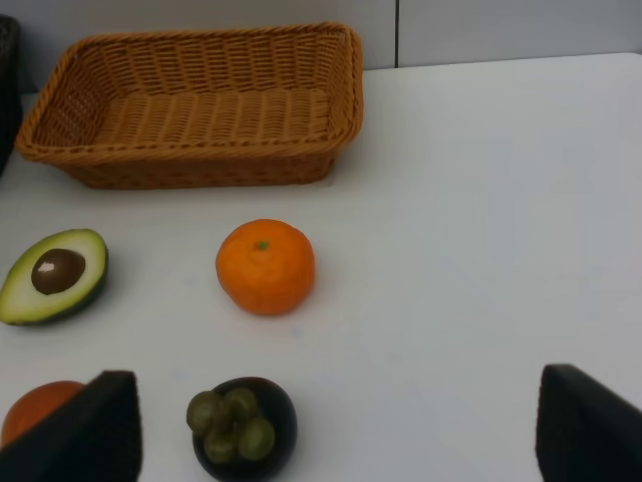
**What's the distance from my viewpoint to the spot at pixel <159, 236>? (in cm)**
53.2 centimetres.

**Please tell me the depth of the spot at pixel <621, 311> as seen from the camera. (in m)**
0.432 metres.

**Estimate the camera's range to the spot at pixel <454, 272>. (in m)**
0.470 metres.

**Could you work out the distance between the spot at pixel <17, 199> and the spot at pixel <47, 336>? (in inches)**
7.2 inches.

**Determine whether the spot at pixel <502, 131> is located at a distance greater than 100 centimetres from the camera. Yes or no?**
No.

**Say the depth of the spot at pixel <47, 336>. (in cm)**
46.9 centimetres.

